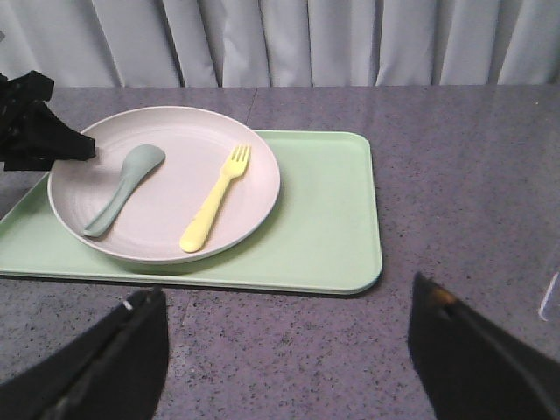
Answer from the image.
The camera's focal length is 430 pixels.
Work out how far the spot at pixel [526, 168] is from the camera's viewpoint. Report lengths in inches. 20 inches
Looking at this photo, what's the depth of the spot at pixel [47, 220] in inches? 18 inches
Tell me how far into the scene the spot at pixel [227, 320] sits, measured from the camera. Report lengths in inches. 14 inches
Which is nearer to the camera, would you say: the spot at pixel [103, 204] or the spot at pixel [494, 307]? The spot at pixel [494, 307]
